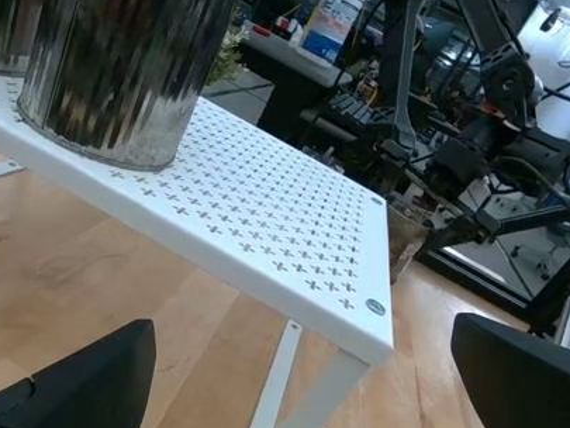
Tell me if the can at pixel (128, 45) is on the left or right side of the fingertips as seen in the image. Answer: Left
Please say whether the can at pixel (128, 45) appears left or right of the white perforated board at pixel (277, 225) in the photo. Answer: Left
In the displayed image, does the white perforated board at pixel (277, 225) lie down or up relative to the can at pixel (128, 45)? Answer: Down
